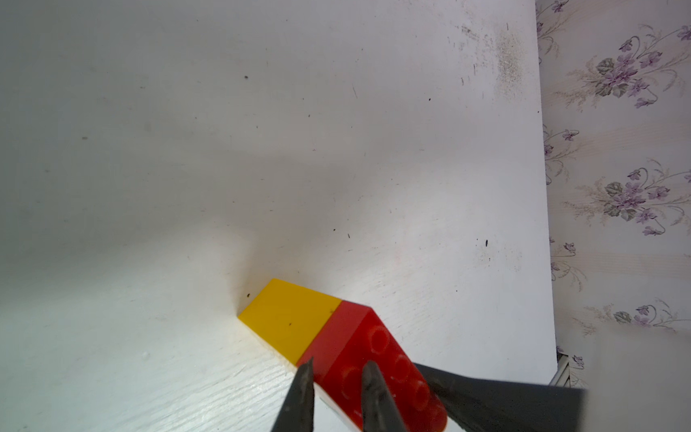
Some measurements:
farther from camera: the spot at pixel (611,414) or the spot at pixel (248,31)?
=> the spot at pixel (611,414)
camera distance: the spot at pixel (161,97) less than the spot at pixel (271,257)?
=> yes
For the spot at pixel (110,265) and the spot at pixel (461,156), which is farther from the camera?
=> the spot at pixel (461,156)
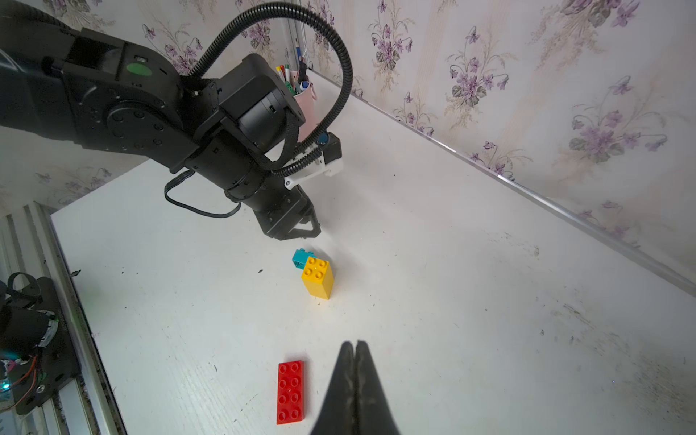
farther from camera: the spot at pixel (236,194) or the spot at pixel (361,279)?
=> the spot at pixel (361,279)
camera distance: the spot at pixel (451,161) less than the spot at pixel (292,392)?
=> no
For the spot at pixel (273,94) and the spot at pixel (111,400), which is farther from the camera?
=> the spot at pixel (111,400)
